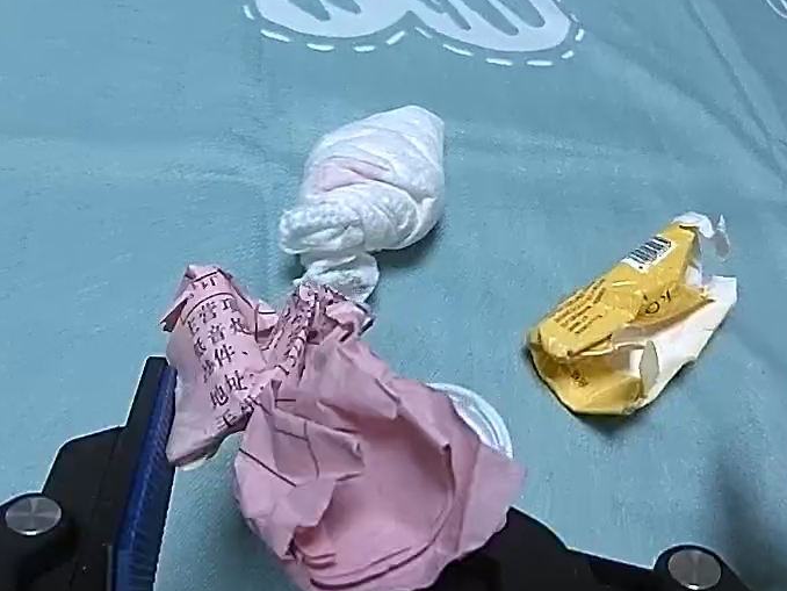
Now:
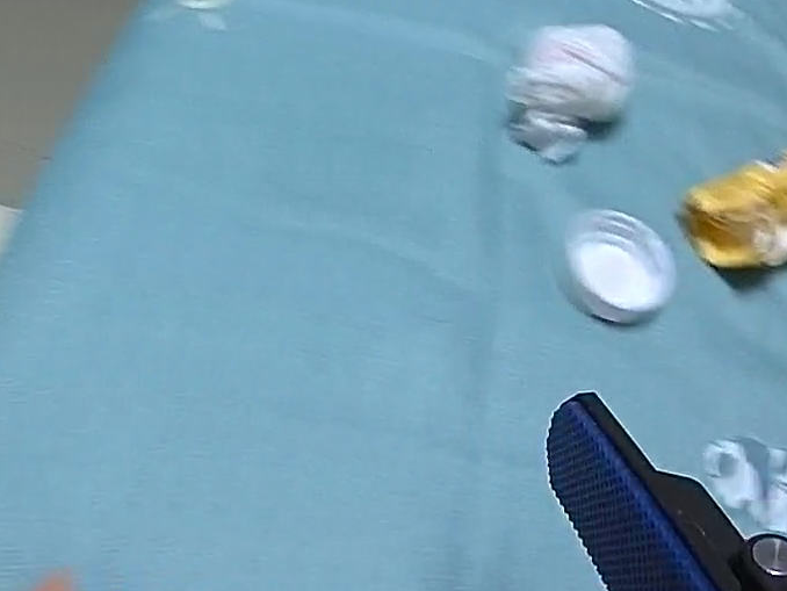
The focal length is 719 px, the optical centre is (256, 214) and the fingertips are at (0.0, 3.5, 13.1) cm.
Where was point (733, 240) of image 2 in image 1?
[599, 373]
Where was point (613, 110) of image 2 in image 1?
[419, 232]
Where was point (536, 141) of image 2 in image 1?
[319, 300]
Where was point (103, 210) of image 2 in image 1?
out of view
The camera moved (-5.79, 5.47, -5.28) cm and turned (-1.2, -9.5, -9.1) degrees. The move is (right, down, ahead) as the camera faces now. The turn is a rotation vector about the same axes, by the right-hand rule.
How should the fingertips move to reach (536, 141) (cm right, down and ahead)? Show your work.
In image 1: (319, 300)
Lens distortion: large, but it has little effect on this depth
With the camera's turn undone = (319, 300) rotated by (1.2, 9.5, 9.1) degrees = (427, 306)
Disparity in y = 306 - 141 = 165 px
Pixels from centre = 306 - 214 = 92 px
Depth = (focal length · move down - pixels from centre · move ahead) / disparity = (719 · 5.47 - 92 · (-5.28)) / 165 = (3932.93 - (-485.76)) / 165 = 4418.69 / 165 = 26.8 cm
Right of the camera ≈ 11.1 cm
Down from the camera ≈ -2.9 cm
From the fingertips = (right, down, depth) - fingertips = (11.1, -2.9, 26.8) - (0.0, 3.5, 13.1) = (11.1, -6.4, 13.7) cm
Between the fingers? no
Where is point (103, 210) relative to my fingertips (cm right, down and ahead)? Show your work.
In image 1: out of view, so can't triangulate
Depth ≈ 24.8 cm
Right of the camera = (x - centre x) · depth / focal length = (103 - 256) · 24.8 / 719 = -5.3 cm
Down from the camera = (y - centre y) · depth / focal length = (210 - 214) · 24.8 / 719 = -0.1 cm
From the fingertips = (right, down, depth) - fingertips = (-5.3, -0.1, 24.8) - (0.0, 3.5, 13.1) = (-5.3, -3.6, 11.7) cm
Between the fingers? no
